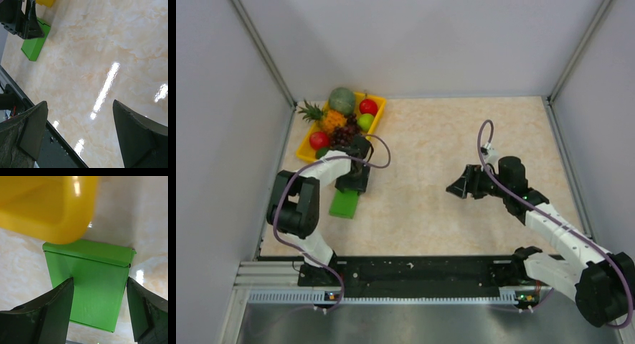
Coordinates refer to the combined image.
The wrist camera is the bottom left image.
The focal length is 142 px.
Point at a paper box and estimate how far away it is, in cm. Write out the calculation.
Location: (93, 284)
Edge pixels: (49, 271), (124, 291)
Size in pixels = √((124 - 49)² + (291 - 271)²) = 78 px
Physical size ≈ 8.2 cm
Distance = focal length · physical size / size in pixels = 142 · 8.2 / 78 = 14.9 cm
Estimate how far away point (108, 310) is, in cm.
16.7
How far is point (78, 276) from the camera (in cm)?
14.5
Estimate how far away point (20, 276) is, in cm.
21.5
